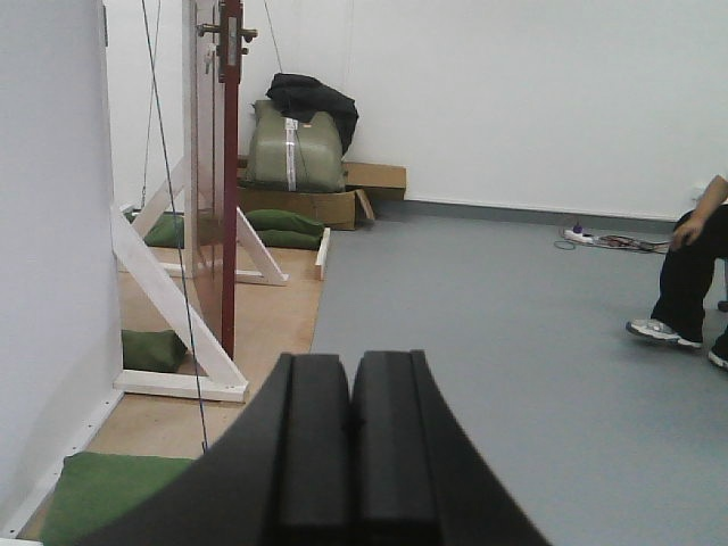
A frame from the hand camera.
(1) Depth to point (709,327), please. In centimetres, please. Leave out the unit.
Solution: 260.5
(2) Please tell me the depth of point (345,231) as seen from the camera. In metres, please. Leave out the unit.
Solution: 3.592
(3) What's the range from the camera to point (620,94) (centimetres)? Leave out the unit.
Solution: 383.5
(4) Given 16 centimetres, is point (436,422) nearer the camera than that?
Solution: yes
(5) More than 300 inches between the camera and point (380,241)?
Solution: no
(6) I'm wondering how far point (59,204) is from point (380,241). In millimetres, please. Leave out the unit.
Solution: 2293
